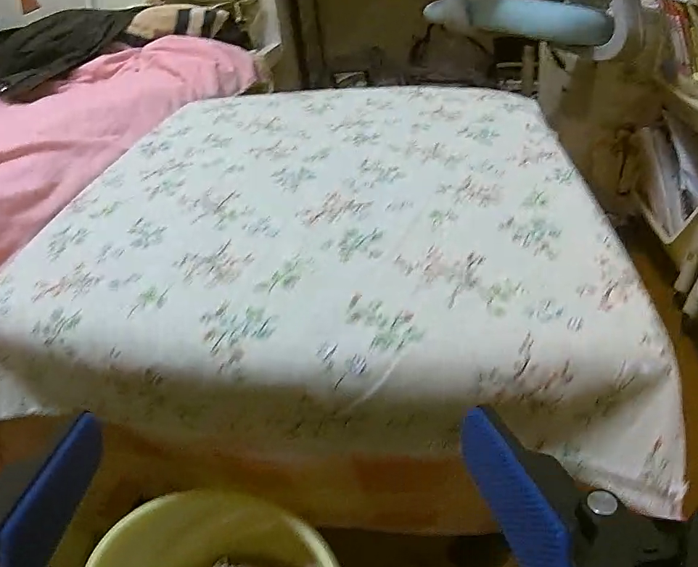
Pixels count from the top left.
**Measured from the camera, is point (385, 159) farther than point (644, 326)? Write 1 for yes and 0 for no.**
1

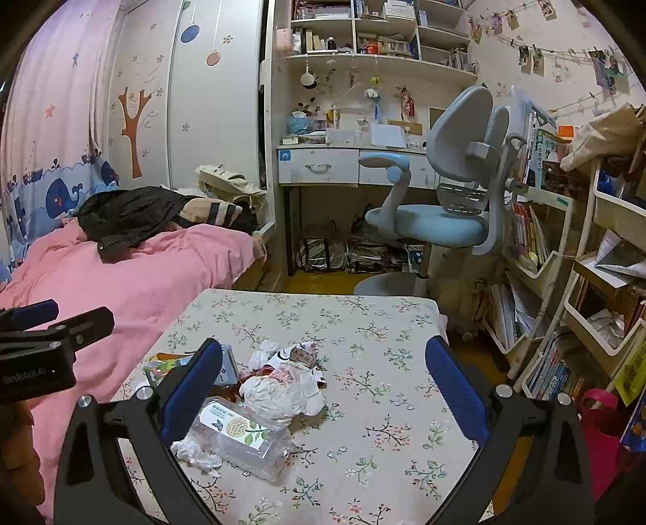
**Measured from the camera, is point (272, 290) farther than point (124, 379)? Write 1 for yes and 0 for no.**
1

